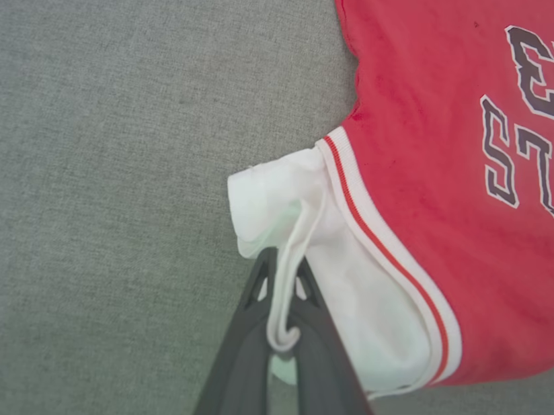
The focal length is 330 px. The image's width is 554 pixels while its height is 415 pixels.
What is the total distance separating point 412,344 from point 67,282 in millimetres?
148

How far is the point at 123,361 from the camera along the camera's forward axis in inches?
5.57

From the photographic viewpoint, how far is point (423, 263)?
0.143 m

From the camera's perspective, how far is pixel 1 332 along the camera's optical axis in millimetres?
137

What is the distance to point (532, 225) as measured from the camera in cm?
17.8

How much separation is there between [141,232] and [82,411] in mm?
81

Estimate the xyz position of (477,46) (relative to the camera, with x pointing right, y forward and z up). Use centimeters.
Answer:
(13.6, 22.0, 11.0)

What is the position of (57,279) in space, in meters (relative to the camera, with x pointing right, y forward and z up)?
(-0.097, 0.144, -0.032)

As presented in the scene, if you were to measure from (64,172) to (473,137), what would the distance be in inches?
8.63

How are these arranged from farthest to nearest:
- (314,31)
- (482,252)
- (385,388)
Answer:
(314,31)
(482,252)
(385,388)

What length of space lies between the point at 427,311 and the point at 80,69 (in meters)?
0.199

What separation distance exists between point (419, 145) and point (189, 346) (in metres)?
0.155

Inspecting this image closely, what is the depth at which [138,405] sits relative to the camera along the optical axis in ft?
0.457

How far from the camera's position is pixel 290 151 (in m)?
0.175

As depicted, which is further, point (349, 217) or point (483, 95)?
point (483, 95)

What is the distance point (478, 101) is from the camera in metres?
0.202

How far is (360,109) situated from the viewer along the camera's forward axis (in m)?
0.174

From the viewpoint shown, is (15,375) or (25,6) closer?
(15,375)

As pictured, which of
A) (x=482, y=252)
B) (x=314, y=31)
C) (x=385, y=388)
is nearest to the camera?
(x=385, y=388)

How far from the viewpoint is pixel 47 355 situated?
0.138m

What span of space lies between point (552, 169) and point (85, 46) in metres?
0.282

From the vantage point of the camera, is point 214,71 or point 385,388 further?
point 214,71

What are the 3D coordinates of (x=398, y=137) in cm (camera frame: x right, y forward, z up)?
(6.4, 17.4, 3.7)
